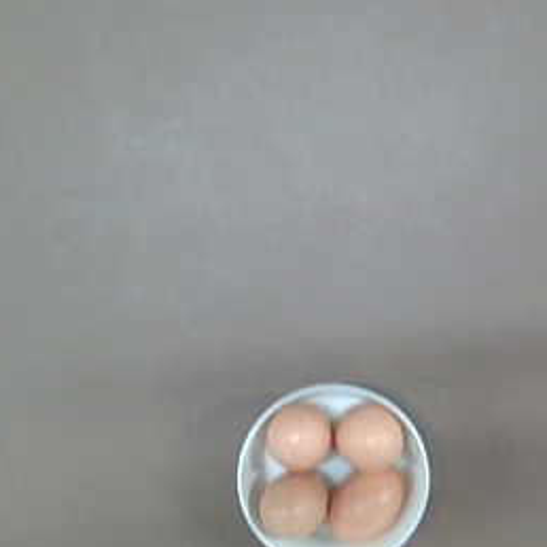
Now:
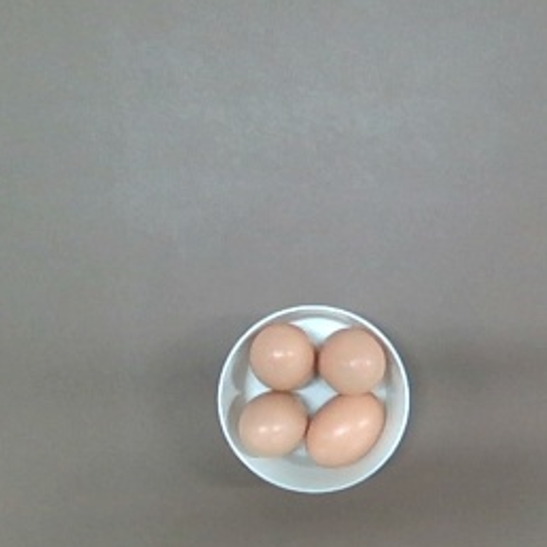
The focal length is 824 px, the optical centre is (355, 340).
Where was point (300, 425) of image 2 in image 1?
[321, 505]
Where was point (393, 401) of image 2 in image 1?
[413, 472]
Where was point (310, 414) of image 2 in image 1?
[331, 491]
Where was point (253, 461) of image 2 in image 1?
[275, 543]
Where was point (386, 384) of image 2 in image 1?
[406, 456]
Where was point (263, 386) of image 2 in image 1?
[282, 468]
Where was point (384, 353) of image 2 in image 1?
[401, 428]
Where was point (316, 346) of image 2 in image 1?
[333, 422]
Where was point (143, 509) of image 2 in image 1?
out of view
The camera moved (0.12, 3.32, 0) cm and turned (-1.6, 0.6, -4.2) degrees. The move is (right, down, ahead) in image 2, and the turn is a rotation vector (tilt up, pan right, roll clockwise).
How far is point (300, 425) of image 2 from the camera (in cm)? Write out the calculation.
In image 1: (321, 505)
Lens distortion: small
Without the rotation = (321, 505) rotated by (1.6, -0.6, 4.2) degrees = (301, 478)
Shift in y = 478 − 425 = 53 px
Pixels from centre = 478 − 340 = 138 px
Depth = (focal length × move down − pixels from centre × move ahead) / shift = (824 × 3.32 − 138 × 0) / 53 = (2735.68 − 0) / 53 = 2735.68 / 53 = 51.6 cm
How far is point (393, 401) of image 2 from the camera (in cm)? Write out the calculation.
In image 1: (413, 472)
Lens distortion: small
Without the rotation = (413, 472) rotated by (1.6, -0.6, 4.2) degrees = (395, 452)
Shift in y = 452 − 401 = 51 px
Pixels from centre = 452 − 340 = 112 px
Depth = (focal length × move down − pixels from centre × move ahead) / shift = (824 × 3.32 − 112 × 0) / 51 = (2735.68 − 0) / 51 = 2735.68 / 51 = 53.6 cm
